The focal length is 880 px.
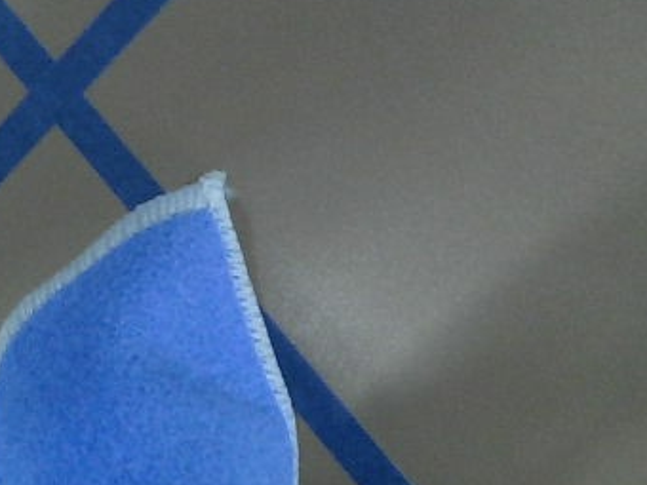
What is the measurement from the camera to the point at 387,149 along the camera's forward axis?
191mm

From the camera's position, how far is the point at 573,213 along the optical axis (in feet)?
0.607

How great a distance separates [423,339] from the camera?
7.61 inches

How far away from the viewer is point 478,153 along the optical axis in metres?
0.187

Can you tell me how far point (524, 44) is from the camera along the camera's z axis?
184mm

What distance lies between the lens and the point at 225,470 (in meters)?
0.172

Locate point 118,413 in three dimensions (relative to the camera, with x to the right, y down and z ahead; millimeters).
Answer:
(-40, 34, 169)

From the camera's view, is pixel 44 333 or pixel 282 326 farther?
pixel 282 326

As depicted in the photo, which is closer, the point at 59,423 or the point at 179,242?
the point at 59,423

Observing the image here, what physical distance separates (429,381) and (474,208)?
3.9 centimetres

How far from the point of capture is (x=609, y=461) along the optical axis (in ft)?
0.618

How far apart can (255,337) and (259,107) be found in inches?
1.99

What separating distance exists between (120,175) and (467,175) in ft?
0.256

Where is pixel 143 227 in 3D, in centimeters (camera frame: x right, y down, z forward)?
(-3.9, -0.3, 18.9)

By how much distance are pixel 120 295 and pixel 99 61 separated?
0.057 m

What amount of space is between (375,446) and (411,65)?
0.082 m

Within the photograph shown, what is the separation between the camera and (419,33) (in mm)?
188

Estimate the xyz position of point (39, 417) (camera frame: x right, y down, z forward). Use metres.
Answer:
(-0.057, 0.035, 0.171)

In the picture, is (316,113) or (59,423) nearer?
(59,423)

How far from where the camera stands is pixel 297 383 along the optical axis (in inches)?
7.83

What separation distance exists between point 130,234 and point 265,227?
1.20 inches
